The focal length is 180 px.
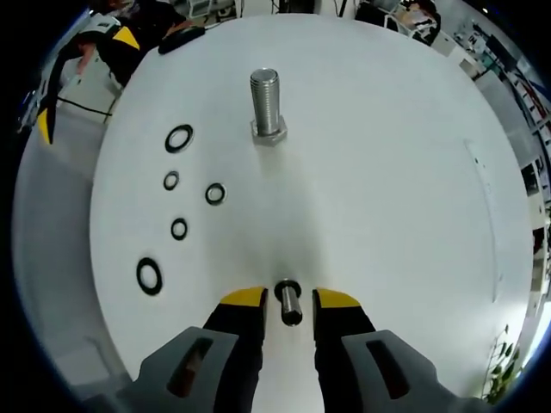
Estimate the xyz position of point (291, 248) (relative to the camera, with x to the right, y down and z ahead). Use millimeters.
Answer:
(7, 28, 134)

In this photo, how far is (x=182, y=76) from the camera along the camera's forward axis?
18.2 cm

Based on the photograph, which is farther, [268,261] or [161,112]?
[161,112]

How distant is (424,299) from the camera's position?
0.12m

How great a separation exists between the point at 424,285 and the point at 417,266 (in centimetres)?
2.4

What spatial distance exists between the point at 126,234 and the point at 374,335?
21.1 centimetres

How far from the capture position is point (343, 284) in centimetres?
12.8

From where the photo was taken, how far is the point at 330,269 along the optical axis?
0.13 meters

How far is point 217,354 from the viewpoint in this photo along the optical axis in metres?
0.05

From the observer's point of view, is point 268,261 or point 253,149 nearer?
point 268,261

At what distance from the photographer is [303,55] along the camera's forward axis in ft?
0.62

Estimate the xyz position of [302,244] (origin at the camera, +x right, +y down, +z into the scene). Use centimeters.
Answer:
(1.5, 2.6, 13.5)

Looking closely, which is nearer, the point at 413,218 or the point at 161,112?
the point at 413,218

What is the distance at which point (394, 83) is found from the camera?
18.5cm

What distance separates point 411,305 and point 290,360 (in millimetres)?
120

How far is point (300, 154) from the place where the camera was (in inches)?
5.94

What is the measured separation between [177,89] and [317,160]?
0.681 ft
